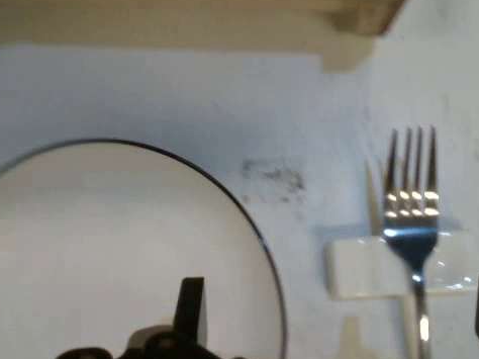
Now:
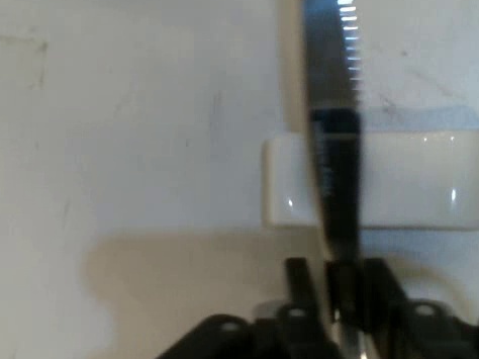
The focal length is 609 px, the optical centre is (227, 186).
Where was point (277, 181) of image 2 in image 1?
out of view
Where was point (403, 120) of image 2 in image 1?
out of view
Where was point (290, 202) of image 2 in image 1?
out of view
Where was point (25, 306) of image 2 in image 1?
out of view
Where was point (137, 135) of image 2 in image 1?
out of view
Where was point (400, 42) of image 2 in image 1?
out of view
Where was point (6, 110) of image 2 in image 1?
out of view
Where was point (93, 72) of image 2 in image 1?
out of view
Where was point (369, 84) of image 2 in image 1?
out of view
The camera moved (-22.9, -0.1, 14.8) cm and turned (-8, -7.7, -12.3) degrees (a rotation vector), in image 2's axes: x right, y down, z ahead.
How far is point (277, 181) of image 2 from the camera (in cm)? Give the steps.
Same point in image 1: out of view, so can't triangulate
Estimated depth ≈ 20.2 cm
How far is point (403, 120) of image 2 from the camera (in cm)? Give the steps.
Same point in image 1: out of view, so can't triangulate
Estimated depth ≈ 20.8 cm
